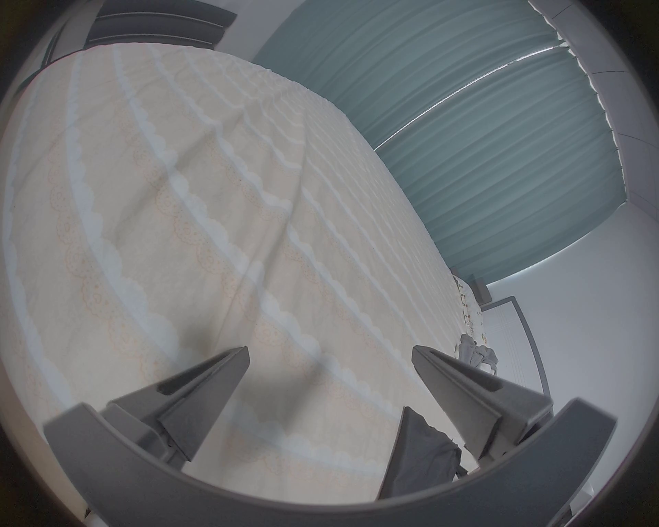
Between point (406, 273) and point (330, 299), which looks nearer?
point (330, 299)

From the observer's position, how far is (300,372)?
0.13 m

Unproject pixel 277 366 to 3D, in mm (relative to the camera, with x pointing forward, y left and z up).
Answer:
(119, 38, -77)

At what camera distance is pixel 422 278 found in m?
0.51

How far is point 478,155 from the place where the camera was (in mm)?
986

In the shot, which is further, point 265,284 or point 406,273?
point 406,273

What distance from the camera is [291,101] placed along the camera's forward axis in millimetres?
386

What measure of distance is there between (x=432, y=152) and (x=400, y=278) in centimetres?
137.2

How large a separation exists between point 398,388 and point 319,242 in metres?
0.23

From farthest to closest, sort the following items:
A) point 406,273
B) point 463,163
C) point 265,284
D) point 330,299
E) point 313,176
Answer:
point 463,163 > point 406,273 > point 313,176 > point 330,299 > point 265,284

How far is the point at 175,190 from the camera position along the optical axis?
0.360 feet

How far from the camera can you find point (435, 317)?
1.526 feet

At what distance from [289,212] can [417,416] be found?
1.091 ft

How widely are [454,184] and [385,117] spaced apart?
0.77 metres

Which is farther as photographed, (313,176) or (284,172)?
(313,176)

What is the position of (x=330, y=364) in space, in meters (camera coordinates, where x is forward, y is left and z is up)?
(0.154, -0.002, -0.095)

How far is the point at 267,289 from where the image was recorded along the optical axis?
14.2 cm

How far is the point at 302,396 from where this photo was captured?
121 millimetres

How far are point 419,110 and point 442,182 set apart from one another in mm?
597

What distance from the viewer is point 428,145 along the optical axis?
1125mm

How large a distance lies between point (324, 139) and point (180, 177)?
1.330 feet

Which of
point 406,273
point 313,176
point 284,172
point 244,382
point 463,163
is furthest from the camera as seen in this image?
point 463,163

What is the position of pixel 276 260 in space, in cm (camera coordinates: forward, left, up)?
(16.0, 4.7, 0.3)
